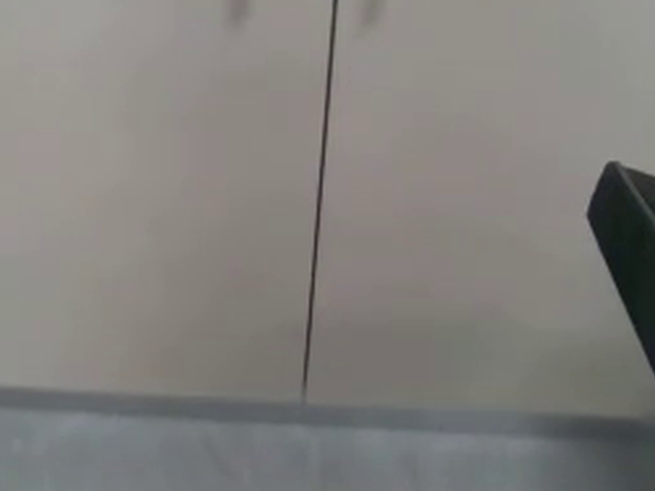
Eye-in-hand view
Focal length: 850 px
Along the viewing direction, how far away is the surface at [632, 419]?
about 82.6cm
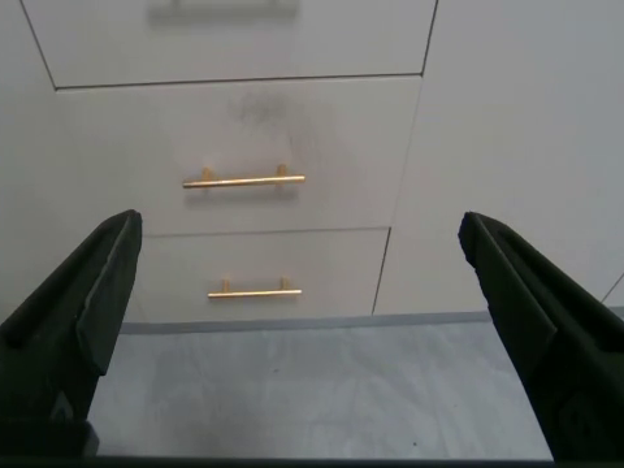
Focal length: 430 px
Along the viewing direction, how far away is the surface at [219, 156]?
about 49.1cm
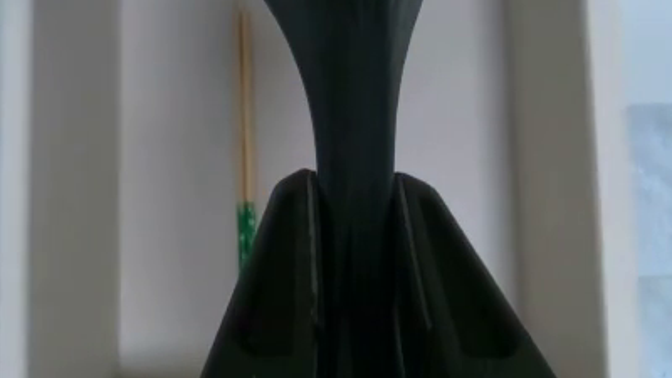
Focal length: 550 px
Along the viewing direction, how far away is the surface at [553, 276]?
about 36.4cm
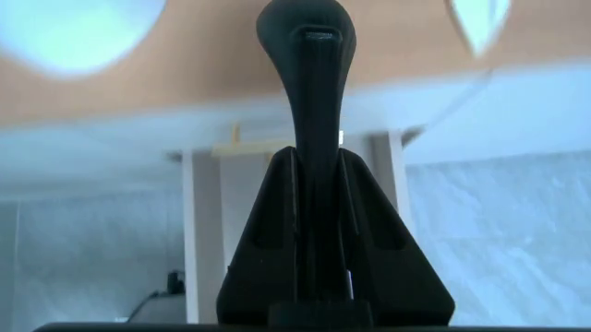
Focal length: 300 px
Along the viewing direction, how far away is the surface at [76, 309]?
about 100.4cm
